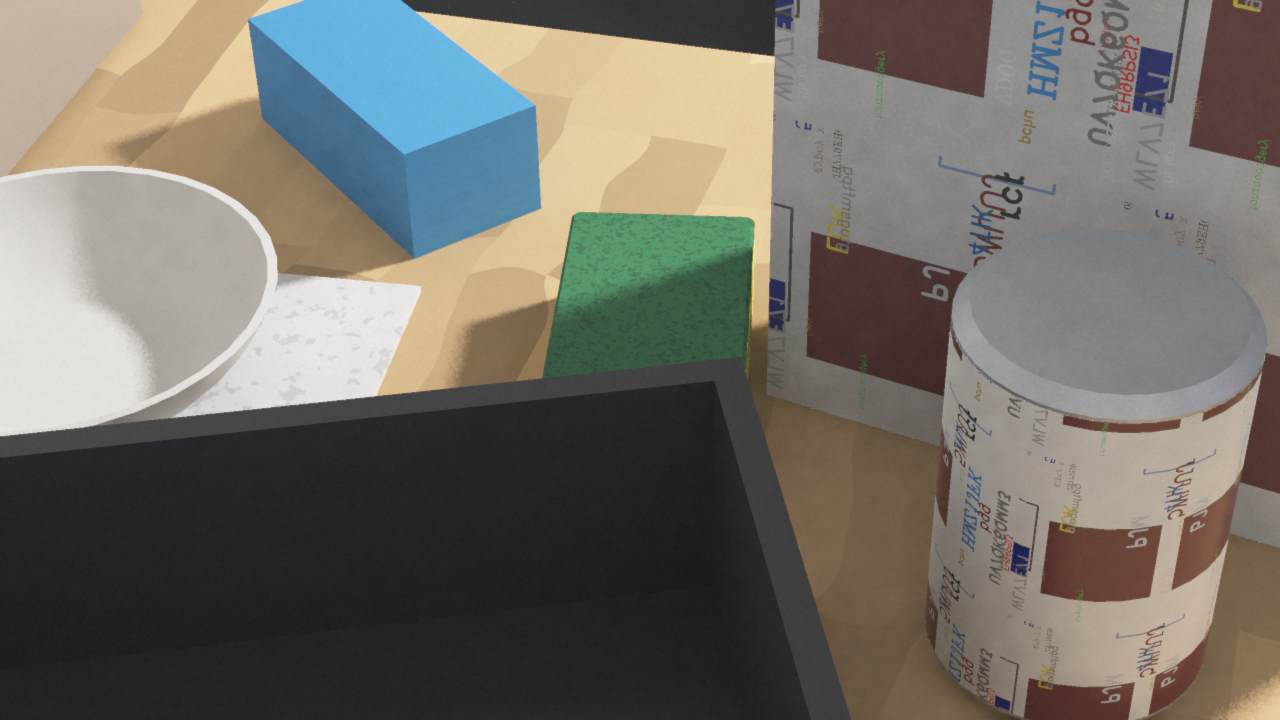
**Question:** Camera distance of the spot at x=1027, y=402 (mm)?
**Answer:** 499

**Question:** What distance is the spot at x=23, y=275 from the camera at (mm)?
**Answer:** 704

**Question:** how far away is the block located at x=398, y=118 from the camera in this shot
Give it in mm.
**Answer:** 721

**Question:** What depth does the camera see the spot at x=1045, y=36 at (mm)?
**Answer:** 553

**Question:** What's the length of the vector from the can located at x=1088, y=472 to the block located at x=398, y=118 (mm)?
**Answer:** 304

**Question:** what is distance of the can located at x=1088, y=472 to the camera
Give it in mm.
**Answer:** 503

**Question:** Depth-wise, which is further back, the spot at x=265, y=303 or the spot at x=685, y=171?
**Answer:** spot at x=685, y=171

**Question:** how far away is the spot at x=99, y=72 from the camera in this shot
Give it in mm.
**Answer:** 829

